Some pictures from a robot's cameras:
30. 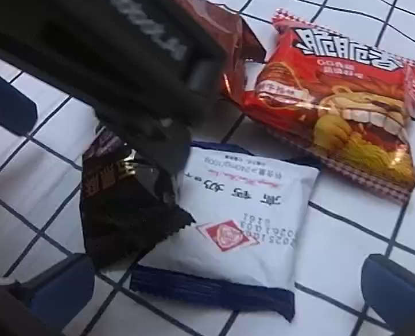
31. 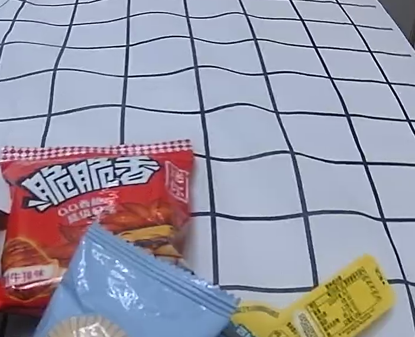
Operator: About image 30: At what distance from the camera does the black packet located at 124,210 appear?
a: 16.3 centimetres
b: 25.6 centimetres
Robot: a
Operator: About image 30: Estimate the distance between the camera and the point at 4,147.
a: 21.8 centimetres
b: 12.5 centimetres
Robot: a
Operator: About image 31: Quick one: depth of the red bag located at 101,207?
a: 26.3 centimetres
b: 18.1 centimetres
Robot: b
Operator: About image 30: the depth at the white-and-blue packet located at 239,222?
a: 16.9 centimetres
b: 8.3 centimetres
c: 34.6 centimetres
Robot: a
